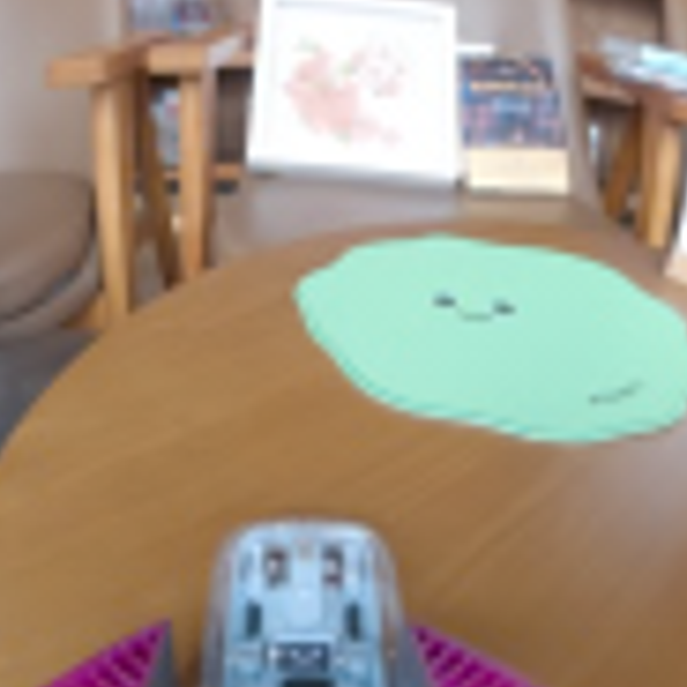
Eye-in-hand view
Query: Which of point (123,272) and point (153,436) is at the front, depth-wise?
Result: The closer one is point (153,436).
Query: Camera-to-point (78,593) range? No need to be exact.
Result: Its depth is about 0.21 m.
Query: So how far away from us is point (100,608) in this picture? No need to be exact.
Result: About 0.21 m from the camera.
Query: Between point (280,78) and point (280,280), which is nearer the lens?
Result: Should be point (280,280).
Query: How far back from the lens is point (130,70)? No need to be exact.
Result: The camera is 0.67 m from point (130,70).
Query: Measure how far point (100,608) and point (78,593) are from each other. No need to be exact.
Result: 0.01 m or so.
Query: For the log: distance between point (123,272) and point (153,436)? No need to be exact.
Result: Just about 0.56 m.
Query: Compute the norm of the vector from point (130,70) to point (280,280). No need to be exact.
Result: Straight line: 0.42 m.
